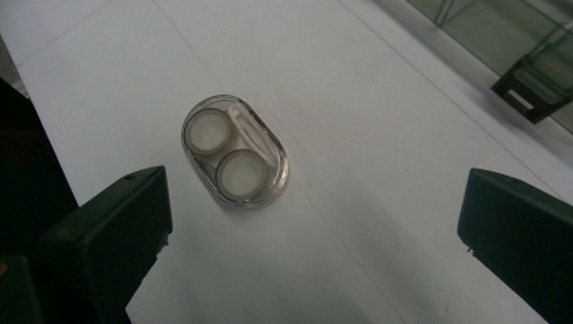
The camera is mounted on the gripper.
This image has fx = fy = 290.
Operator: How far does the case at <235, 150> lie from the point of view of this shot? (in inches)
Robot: 5.7 in
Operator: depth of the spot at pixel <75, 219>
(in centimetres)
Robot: 6.2 cm
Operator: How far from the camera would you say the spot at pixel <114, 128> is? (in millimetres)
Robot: 181 mm
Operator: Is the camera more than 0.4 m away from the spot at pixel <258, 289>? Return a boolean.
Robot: false
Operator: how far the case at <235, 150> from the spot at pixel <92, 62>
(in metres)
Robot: 0.135 m
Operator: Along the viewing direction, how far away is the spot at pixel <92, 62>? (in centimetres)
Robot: 19.9 cm
